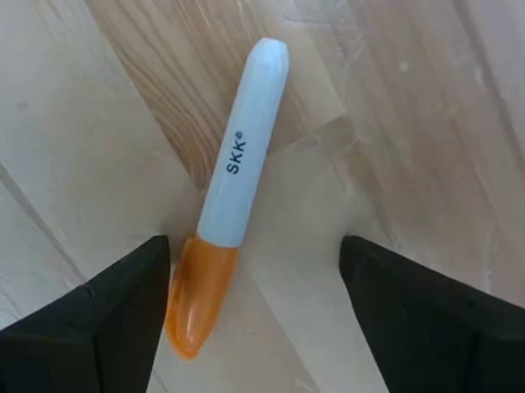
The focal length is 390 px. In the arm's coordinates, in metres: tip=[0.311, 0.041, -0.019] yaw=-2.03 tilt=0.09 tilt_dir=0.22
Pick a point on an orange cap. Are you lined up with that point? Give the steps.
Orange cap: at (203, 289)
Going straight down, the gripper lands at: (256, 246)
Offset right in the image ≈ -0.013 m
Offset up in the image ≈ -0.005 m
Image right, in the arm's axes = (cos(yaw), sin(yaw)) = (cos(-2.03), sin(-2.03)) = (-0.443, -0.896)
Image up, in the arm's axes = (-sin(yaw), cos(yaw)) = (0.896, -0.443)
Move = offset right * image right + offset up * image up = -0.013 * (-0.443, -0.896) + (-0.005) * (0.896, -0.443) = (0.001, 0.014) m
Target = tip + move = (0.311, 0.041) + (0.001, 0.014) = (0.312, 0.055) m
Length of the move = sqrt(0.001^2 + 0.014^2) = 0.014 m
Lined up (within 0.02 m)? 0.014 < 0.02, so yes
